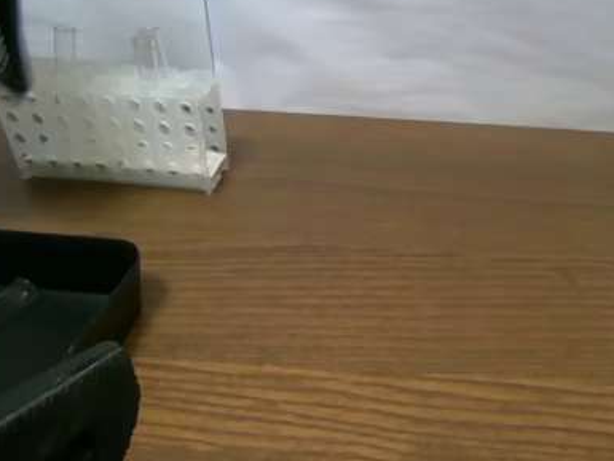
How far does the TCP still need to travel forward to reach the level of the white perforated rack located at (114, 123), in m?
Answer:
0.345 meters ahead.
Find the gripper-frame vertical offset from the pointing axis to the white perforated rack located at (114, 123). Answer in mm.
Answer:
It's 64 millimeters down in the gripper's frame.
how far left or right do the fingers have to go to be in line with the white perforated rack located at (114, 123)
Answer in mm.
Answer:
Just about 236 millimeters to the left.
